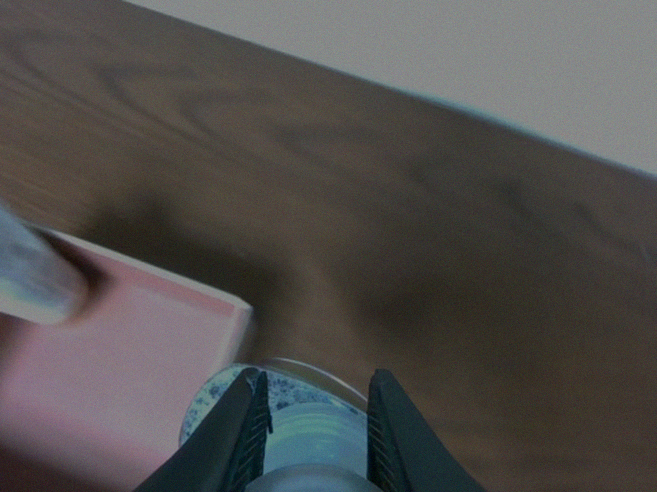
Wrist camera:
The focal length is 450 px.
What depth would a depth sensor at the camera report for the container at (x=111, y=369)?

0.349 m

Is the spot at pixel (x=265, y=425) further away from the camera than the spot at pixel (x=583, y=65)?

No

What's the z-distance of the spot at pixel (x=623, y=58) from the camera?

0.354 m

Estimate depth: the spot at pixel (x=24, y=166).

0.403 m

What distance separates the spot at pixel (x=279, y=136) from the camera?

0.442 m

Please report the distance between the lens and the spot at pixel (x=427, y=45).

0.405 m

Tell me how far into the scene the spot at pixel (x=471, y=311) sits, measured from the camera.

0.399 m

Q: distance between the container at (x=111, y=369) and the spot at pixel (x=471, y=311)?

0.306 m

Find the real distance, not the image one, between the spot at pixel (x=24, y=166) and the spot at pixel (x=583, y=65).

0.501 m

